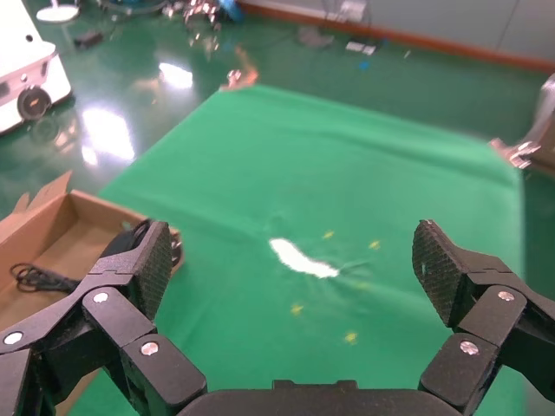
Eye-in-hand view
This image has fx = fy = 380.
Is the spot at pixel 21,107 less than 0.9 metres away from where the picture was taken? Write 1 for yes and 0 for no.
0
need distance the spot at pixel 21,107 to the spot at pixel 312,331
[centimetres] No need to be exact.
Roughly 216 centimetres.
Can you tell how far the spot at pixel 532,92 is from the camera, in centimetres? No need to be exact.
Roughly 241 centimetres from the viewpoint.
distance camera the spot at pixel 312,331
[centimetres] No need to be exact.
Around 42 centimetres.
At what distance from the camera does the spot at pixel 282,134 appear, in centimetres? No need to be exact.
The depth is 69 centimetres.
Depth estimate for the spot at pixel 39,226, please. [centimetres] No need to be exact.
The camera is 47 centimetres from the spot at pixel 39,226.
